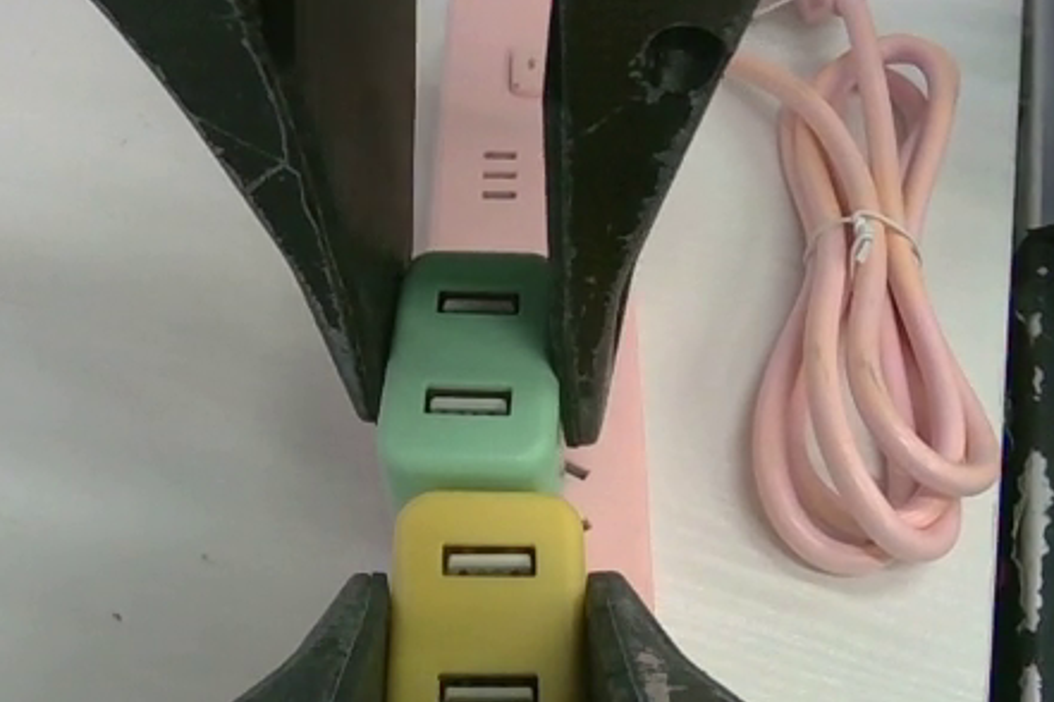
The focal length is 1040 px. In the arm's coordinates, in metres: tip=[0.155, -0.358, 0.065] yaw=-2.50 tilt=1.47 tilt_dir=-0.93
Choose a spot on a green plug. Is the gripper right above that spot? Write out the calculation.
Green plug: at (479, 376)
Going straight down, the gripper lands at: (495, 595)
Offset right in the image ≈ -0.003 m
Offset up in the image ≈ 0.026 m
Image right, in the arm's axes = (cos(yaw), sin(yaw)) = (cos(-2.50), sin(-2.50)) = (-0.801, -0.598)
Image up, in the arm's axes = (-sin(yaw), cos(yaw)) = (0.598, -0.801)
Move = offset right × image right + offset up × image up = -0.003 × (-0.801, -0.598) + 0.026 × (0.598, -0.801) = (0.018, -0.019) m
Goal = tip + move = (0.155, -0.358) + (0.018, -0.019) = (0.173, -0.377) m
Distance to move = √(0.018² + (-0.019)²) = 0.026 m
Lined up (within 0.02 m)? 0.026 ≥ 0.02, so no
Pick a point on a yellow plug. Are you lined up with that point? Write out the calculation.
Yellow plug: at (488, 660)
Going straight down, the gripper lands at: (495, 595)
Offset right in the image ≈ -0.001 m
Offset up in the image ≈ -0.016 m
Image right, in the arm's axes = (cos(yaw), sin(yaw)) = (cos(-2.50), sin(-2.50)) = (-0.801, -0.598)
Image up, in the arm's axes = (-sin(yaw), cos(yaw)) = (0.598, -0.801)
Move = offset right × image right + offset up × image up = -0.001 × (-0.801, -0.598) + (-0.016) × (0.598, -0.801) = (-0.009, 0.013) m
Goal = tip + move = (0.155, -0.358) + (-0.009, 0.013) = (0.146, -0.345) m
Distance to move = √((-0.009)² + 0.013²) = 0.016 m
Lined up (within 0.02 m)? 0.016 < 0.02, so yes
